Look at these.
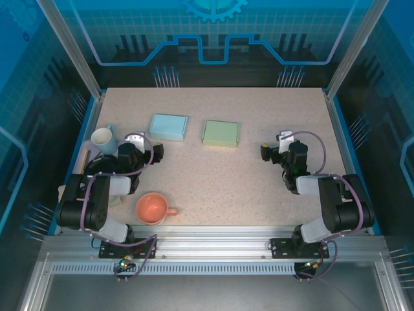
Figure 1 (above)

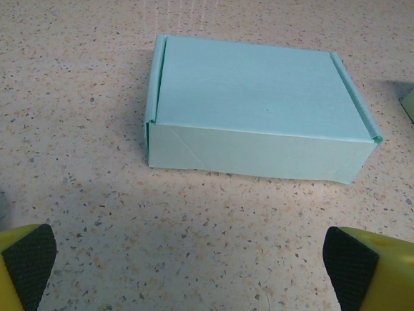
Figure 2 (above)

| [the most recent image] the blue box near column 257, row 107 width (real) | 15.3 cm |
